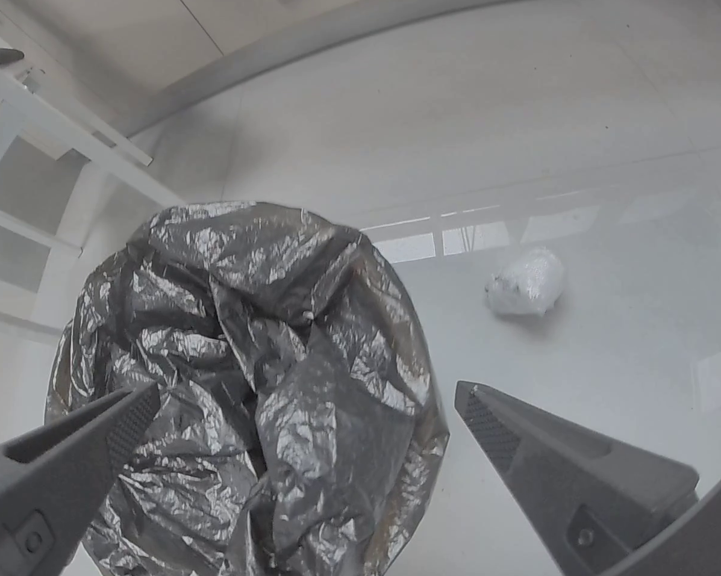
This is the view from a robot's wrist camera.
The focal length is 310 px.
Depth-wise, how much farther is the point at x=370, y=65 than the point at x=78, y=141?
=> Depth difference is 10.2 inches.
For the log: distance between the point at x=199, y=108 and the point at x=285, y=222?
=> Roughly 30.2 inches.
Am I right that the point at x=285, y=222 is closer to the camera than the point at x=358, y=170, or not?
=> yes
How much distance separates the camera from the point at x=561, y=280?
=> 11.9 inches.
